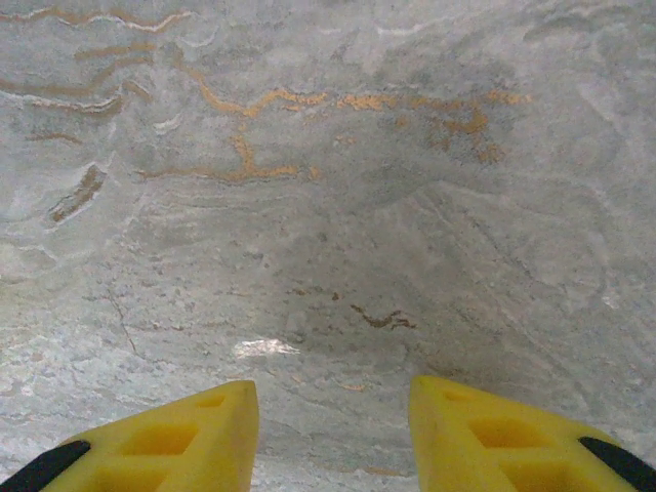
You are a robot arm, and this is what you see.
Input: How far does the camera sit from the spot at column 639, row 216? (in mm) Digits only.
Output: 79
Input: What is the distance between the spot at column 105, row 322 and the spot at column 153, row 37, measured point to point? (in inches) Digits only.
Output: 3.2
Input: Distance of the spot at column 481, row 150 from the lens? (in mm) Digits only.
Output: 82
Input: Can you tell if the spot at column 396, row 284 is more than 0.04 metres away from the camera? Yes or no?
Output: yes
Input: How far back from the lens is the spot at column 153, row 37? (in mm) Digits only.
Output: 93
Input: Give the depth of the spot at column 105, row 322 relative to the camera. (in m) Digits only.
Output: 0.121
